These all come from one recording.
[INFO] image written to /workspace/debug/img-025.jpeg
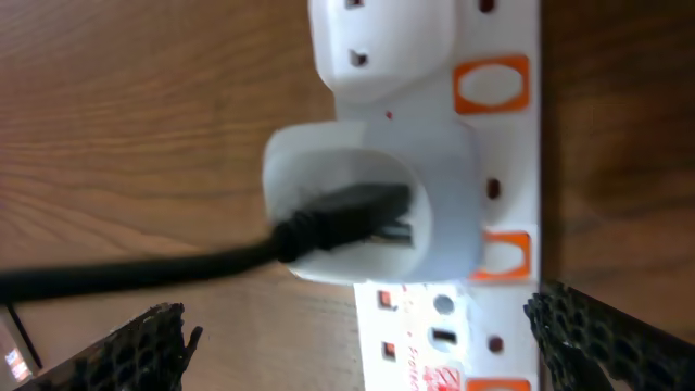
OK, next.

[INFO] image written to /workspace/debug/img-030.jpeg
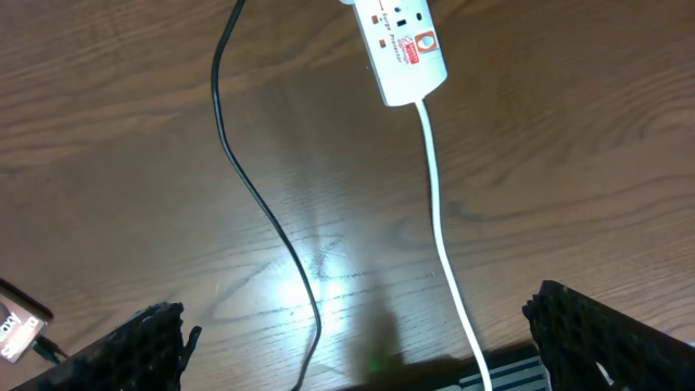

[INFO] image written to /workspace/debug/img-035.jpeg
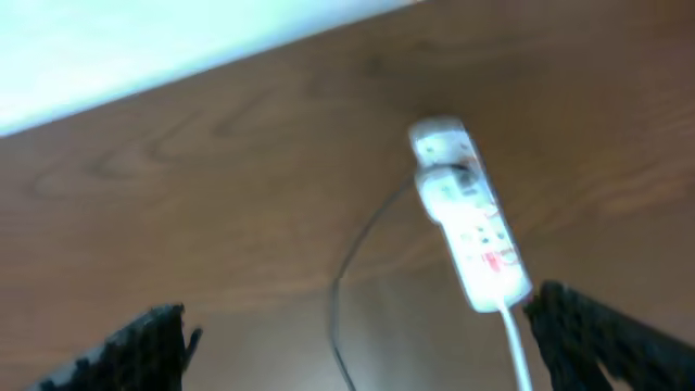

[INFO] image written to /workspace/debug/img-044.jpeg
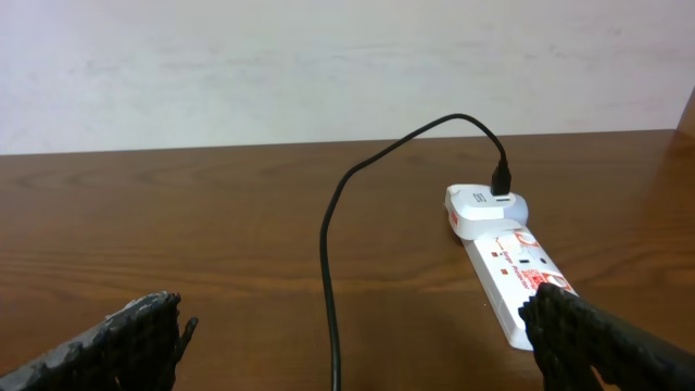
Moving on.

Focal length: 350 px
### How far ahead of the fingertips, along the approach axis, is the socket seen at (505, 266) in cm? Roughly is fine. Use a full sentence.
To be level with the socket seen at (505, 266), the gripper must still advance 18 cm.

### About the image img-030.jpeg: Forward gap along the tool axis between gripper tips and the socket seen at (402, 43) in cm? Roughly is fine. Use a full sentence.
Along the gripper's pointing direction, the socket seen at (402, 43) lies ahead of the fingertips by 29 cm.

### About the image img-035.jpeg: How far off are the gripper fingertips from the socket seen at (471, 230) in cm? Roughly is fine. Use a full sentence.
The straight-line distance between the gripper tips and the socket seen at (471, 230) is 33 cm.

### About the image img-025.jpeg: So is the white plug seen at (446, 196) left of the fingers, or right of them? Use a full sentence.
To line up with the white plug seen at (446, 196), the gripper must shift right.

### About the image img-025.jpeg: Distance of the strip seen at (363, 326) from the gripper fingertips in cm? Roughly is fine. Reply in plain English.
Distance from the fingertips to the strip seen at (363, 326): 6 cm.

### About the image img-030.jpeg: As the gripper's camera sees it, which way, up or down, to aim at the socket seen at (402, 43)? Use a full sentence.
As shown by the wrist cam, the gripper reaches the socket seen at (402, 43) in aim by moving up.

